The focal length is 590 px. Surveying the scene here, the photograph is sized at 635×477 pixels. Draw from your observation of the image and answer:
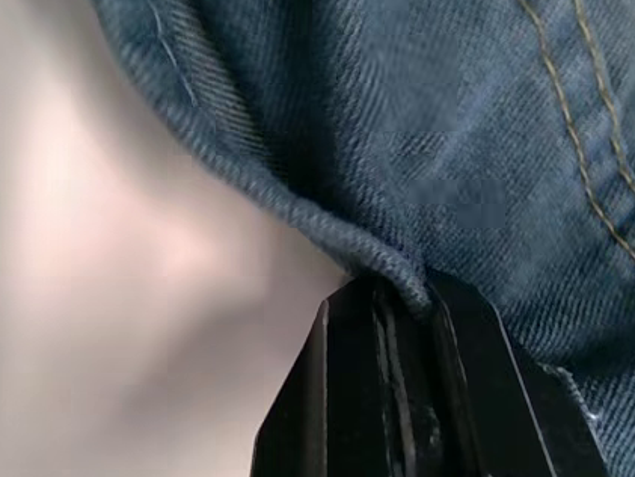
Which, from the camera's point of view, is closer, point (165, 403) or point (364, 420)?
point (364, 420)

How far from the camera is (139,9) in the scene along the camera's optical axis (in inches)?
2.90

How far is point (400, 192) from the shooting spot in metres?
0.08

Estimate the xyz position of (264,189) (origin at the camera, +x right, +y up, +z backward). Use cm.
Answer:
(-0.7, 0.6, -7.5)

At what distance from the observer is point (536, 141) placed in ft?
0.31

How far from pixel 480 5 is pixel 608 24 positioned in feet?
0.09

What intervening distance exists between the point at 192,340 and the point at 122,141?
0.03m

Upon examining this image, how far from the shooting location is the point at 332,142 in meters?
0.08

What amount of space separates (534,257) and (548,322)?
0.01 metres

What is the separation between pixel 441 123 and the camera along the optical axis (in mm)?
86

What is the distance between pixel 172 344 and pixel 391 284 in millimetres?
35

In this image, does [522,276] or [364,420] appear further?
[522,276]

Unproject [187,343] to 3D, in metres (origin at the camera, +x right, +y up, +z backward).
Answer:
(-0.019, -0.016, -0.089)

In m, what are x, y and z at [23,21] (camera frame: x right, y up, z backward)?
(-0.036, 0.027, -0.075)

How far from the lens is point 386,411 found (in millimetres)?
61

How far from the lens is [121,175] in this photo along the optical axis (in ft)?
0.27

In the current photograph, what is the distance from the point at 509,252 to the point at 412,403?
0.132ft

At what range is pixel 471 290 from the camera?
7.4 centimetres

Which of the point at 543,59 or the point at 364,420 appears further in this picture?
the point at 543,59

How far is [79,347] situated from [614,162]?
91mm

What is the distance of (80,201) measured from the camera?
0.265 feet
